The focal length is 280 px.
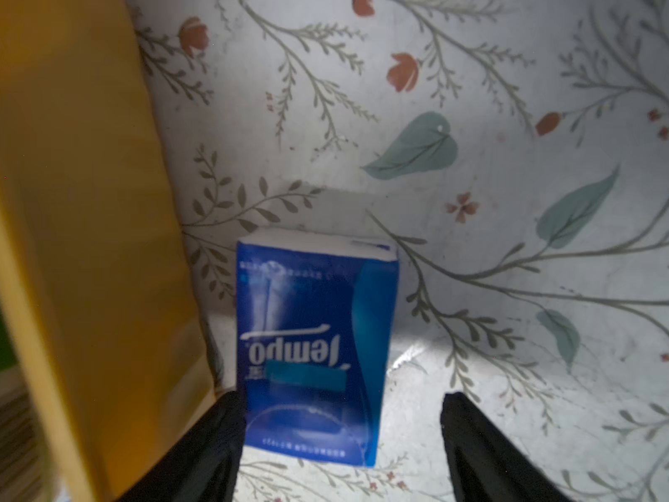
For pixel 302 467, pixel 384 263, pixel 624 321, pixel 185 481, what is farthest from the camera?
pixel 302 467

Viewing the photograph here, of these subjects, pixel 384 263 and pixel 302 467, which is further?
pixel 302 467

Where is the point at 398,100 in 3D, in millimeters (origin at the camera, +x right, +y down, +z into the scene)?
(23, -50, 99)

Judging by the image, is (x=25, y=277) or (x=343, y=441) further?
(x=343, y=441)

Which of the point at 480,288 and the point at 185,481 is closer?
the point at 185,481

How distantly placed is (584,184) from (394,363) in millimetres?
96

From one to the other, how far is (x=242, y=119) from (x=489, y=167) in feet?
0.308

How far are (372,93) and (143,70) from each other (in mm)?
86

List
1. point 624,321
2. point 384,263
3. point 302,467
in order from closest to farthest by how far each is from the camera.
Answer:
point 384,263 < point 624,321 < point 302,467

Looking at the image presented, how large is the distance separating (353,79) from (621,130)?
0.312ft

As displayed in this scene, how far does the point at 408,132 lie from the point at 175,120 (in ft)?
0.292

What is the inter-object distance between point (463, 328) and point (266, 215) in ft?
0.298

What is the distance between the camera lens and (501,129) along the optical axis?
0.097 m

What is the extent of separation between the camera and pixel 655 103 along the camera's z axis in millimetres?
90

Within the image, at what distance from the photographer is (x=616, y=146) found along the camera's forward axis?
0.307ft

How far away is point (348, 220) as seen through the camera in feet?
0.361

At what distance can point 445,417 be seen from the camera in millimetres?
84

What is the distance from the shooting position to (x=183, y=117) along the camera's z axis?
0.363 feet

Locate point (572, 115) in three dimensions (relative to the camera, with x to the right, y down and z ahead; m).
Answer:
(0.083, -0.044, 0.093)

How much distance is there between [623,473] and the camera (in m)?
0.118

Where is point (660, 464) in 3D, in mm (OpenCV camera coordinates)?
(139, 85, 115)

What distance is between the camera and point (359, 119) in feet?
0.334

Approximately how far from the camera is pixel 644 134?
0.092 m
